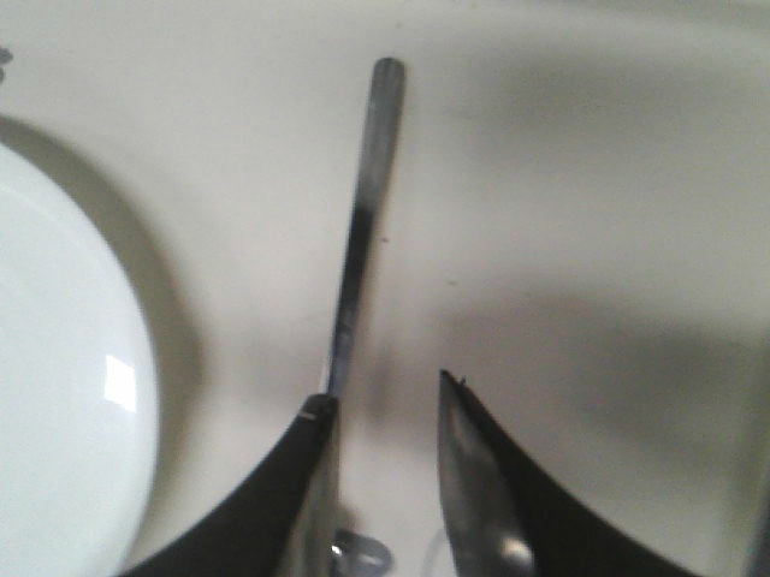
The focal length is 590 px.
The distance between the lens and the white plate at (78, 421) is 7.3 in.
